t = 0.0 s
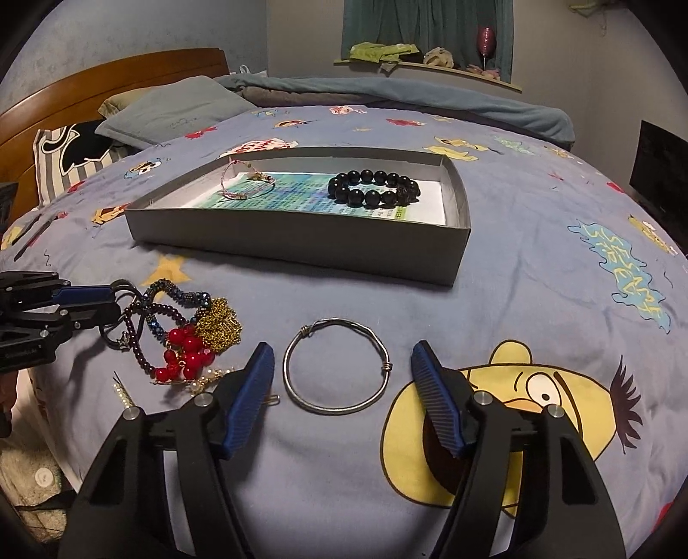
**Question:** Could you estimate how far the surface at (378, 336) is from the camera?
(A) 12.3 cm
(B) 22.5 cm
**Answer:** A

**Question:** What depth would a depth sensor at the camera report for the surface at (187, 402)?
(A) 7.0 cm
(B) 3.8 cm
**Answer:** A

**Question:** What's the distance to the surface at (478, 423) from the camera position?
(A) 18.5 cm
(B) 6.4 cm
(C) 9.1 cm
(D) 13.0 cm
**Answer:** B

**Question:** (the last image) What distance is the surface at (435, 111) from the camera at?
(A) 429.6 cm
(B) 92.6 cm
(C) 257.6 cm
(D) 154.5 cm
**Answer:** B

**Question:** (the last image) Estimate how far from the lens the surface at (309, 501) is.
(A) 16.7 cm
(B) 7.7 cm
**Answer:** B

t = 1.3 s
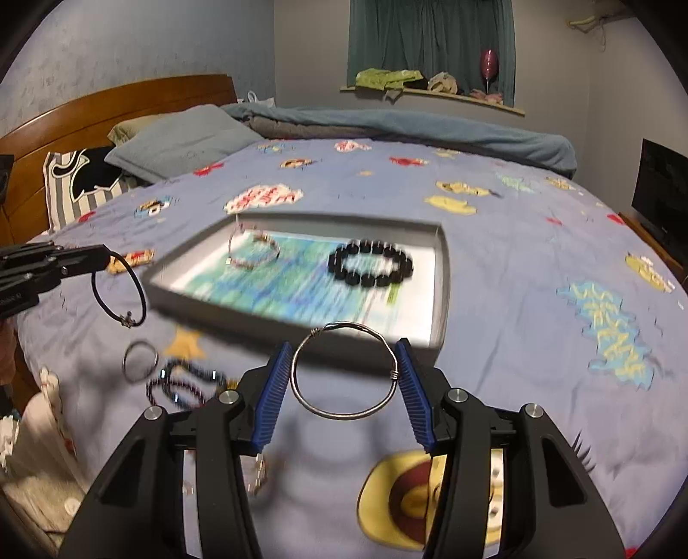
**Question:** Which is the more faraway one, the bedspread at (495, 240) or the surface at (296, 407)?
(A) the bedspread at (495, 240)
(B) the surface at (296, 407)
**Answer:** A

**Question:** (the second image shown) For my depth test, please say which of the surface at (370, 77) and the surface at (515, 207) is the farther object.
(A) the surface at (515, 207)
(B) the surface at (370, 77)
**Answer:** B

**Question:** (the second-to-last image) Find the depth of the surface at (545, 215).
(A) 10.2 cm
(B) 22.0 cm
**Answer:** B

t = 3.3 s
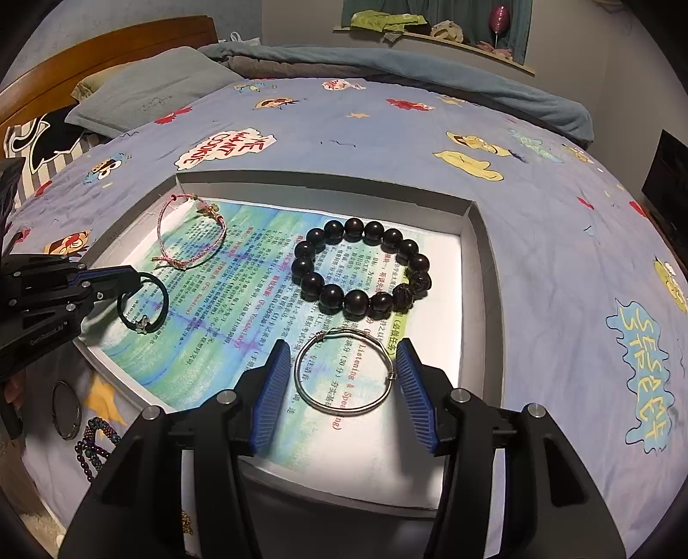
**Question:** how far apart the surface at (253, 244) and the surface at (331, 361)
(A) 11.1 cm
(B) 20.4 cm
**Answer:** A

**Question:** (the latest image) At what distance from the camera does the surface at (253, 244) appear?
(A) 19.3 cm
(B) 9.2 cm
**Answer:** A

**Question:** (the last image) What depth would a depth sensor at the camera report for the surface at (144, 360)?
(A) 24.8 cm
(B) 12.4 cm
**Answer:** B

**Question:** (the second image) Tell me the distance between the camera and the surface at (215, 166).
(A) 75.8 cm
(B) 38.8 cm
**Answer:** A

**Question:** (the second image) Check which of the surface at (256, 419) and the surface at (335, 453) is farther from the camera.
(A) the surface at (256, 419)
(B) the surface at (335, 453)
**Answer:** B

